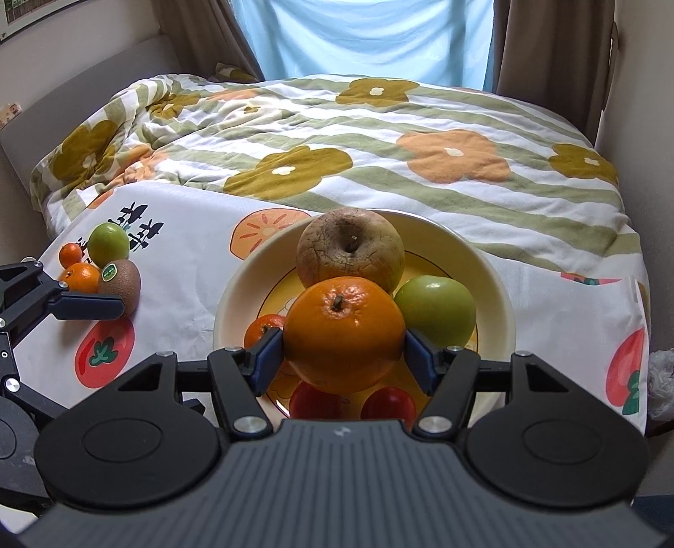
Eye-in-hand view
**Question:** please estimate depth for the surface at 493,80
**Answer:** roughly 42.8 inches

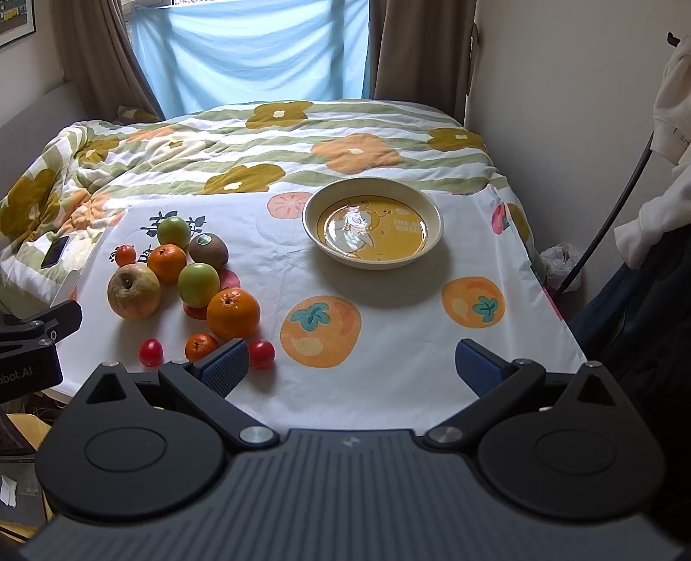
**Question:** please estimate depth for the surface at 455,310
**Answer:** roughly 15.0 inches

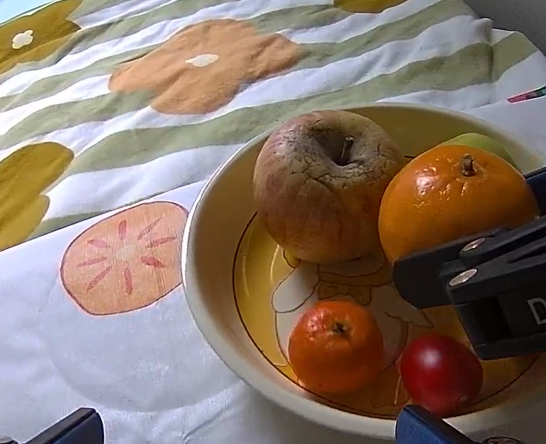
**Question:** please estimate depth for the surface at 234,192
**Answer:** roughly 11.0 inches

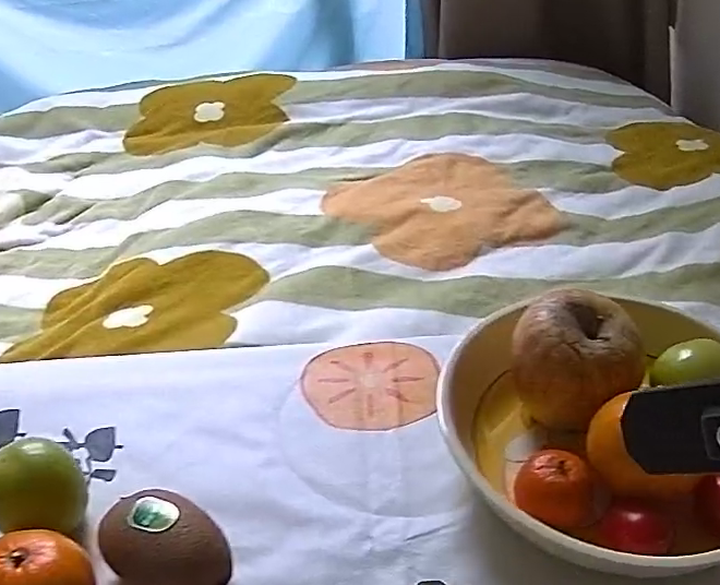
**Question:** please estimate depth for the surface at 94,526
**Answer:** roughly 14.8 inches

